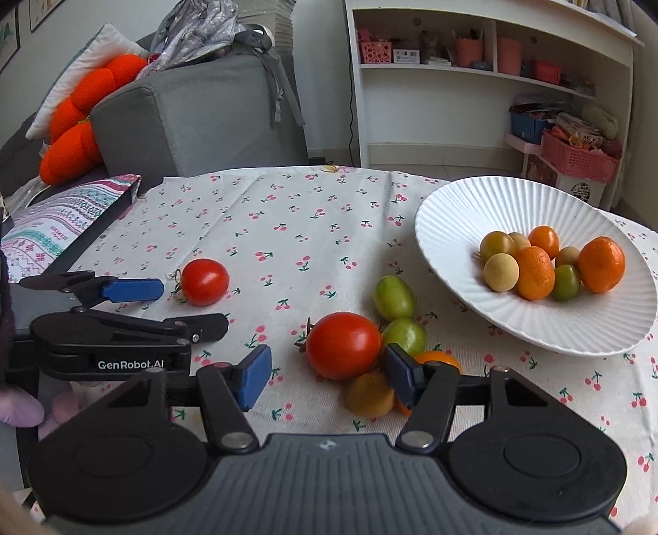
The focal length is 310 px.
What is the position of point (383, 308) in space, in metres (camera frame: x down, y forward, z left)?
(0.018, 0.192, -0.036)

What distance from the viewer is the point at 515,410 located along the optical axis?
6.0 cm

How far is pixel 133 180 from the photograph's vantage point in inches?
16.42

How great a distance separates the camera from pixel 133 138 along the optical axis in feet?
1.32

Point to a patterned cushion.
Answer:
[54,222]

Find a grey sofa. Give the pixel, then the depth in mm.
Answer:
(198, 119), 462 mm

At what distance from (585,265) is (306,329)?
0.21m

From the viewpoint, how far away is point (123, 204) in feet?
1.36

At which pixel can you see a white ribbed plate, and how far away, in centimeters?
(461, 214), 23.7 centimeters

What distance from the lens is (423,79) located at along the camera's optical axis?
982mm

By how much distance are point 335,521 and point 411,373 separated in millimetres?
70

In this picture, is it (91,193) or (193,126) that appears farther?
(193,126)

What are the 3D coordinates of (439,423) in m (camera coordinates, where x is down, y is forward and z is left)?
(0.033, 0.062, -0.026)

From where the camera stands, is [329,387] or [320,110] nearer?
[329,387]

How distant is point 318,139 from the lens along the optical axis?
1.18 meters

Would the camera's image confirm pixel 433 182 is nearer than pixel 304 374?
No

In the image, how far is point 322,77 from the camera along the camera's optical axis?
100.2 centimetres

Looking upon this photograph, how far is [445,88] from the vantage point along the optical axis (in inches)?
39.04

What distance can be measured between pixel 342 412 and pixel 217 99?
1.977 ft

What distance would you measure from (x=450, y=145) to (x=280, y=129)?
2.423 feet
